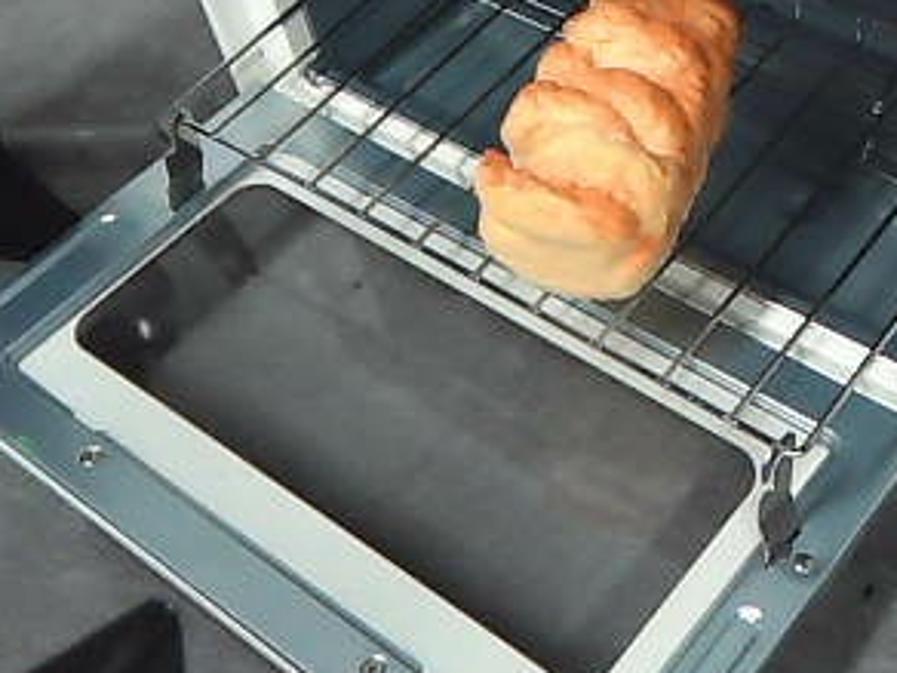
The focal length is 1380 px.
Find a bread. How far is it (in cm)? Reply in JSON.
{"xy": [612, 130], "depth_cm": 37.5}
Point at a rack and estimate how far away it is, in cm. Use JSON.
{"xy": [367, 96], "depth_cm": 51.7}
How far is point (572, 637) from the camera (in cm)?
42.5
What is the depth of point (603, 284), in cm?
38.0
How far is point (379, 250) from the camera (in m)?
0.534
